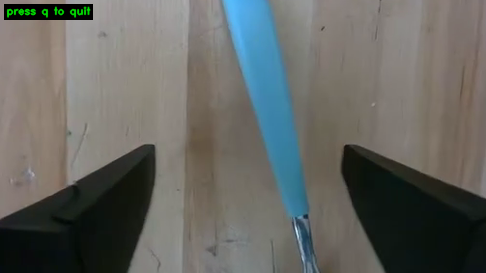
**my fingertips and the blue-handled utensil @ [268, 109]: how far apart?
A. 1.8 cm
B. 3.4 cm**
A

